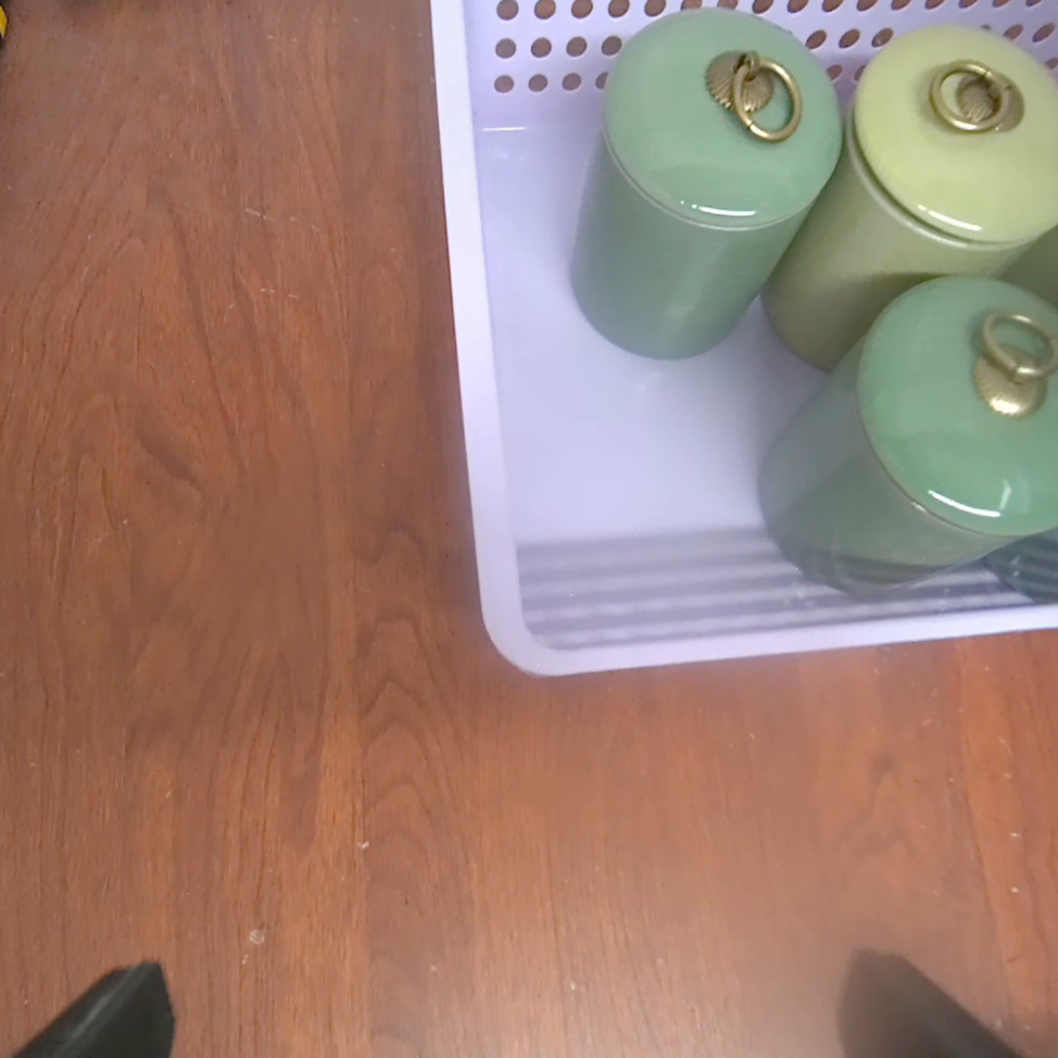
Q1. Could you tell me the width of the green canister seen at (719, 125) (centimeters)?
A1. about 7.2 cm

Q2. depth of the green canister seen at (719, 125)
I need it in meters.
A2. about 0.230 m

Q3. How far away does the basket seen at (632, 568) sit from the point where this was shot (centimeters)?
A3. about 29.0 cm

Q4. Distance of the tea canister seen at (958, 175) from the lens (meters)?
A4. about 0.232 m

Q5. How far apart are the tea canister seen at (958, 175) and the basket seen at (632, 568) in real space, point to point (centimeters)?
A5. about 16.1 cm

